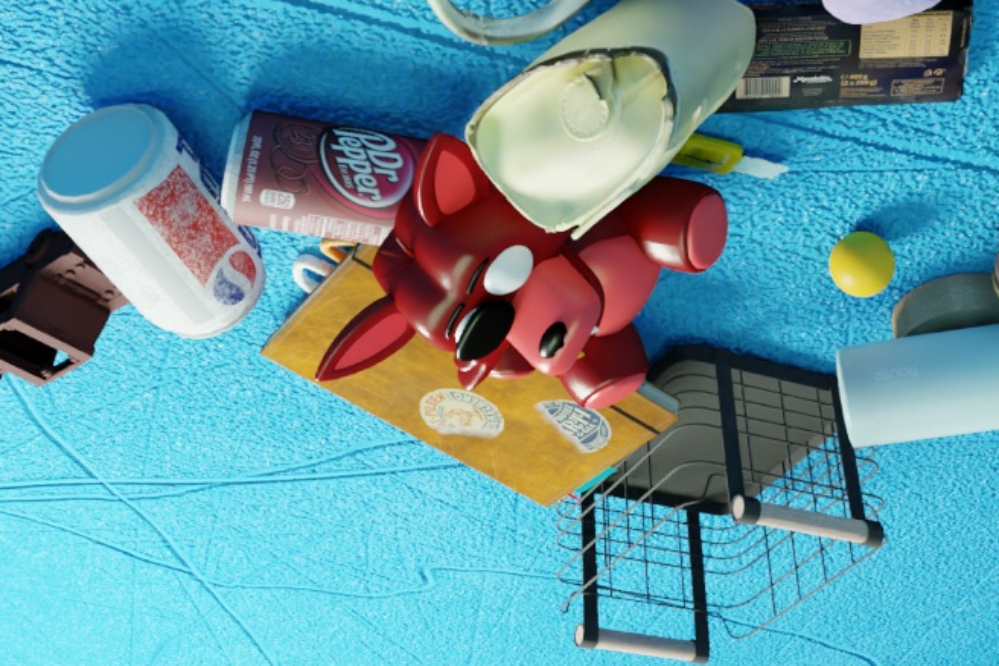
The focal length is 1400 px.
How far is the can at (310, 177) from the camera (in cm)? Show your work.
Opposite edges: (225, 161), (408, 191)
Real span ≈ 10.2 cm
Span in the image = √((408 − 225)² + (191 − 161)²) = 185 px
Depth = focal length × real span / span in the image = 1400 × 10.2 / 185 = 77.2 cm
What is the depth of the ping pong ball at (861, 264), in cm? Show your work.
Opposite edges: (861, 230), (861, 298)
Real span ≈ 4.2 cm
Span in the image = 298 − 230 = 68 px
Depth = focal length × real span / span in the image = 1400 × 4.2 / 68 = 86.5 cm
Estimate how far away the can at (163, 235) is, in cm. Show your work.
Opposite edges: (73, 122), (229, 329)
Real span ≈ 14.6 cm
Span in the image = √((229 − 73)² + (329 − 122)²) = 259 px
Depth = focal length × real span / span in the image = 1400 × 14.6 / 259 = 78.9 cm
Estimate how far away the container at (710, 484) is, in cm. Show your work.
Opposite edges: (700, 344), (702, 664)
Real span ≈ 22.9 cm
Span in the image = √((702 − 700)² + (664 − 344)²) = 320 px
Depth = focal length × real span / span in the image = 1400 × 22.9 / 320 = 100.2 cm
